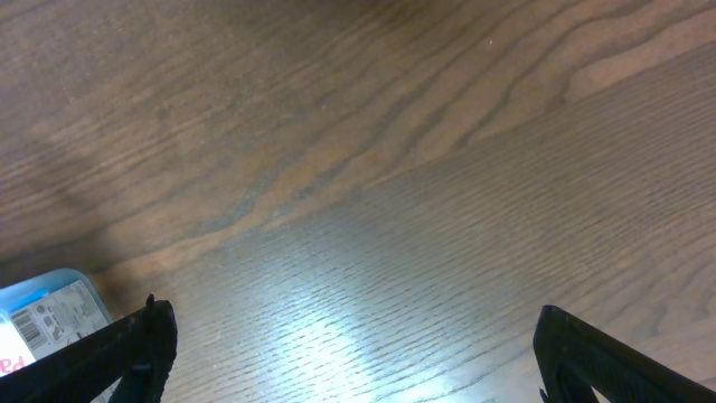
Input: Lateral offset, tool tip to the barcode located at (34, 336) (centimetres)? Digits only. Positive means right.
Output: -18.6
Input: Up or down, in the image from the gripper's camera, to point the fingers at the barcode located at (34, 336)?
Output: down
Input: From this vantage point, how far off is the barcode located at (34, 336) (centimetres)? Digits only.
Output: 20.8
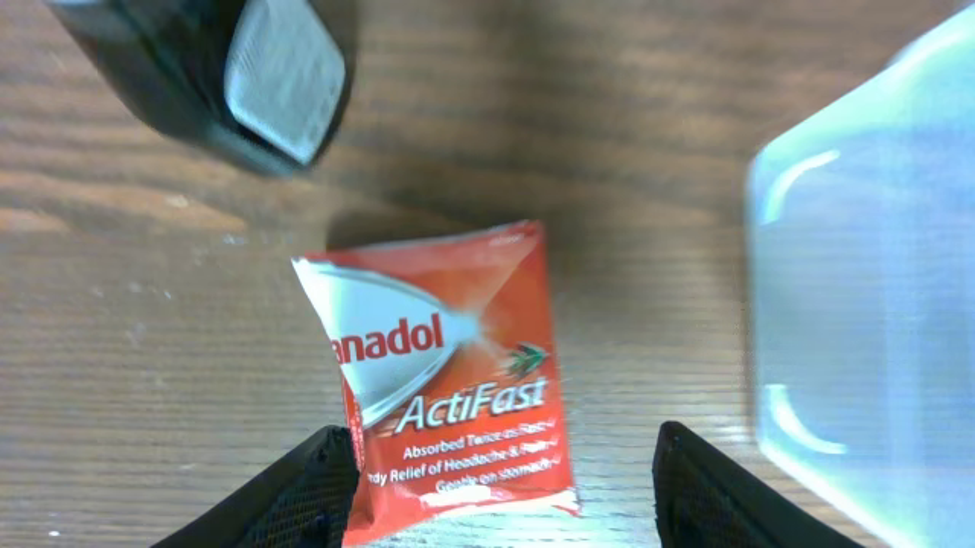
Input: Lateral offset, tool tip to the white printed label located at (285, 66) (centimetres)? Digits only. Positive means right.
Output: -5.0
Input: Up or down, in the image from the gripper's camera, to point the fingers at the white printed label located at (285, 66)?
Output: up
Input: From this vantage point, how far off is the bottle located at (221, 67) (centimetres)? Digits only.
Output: 10.2
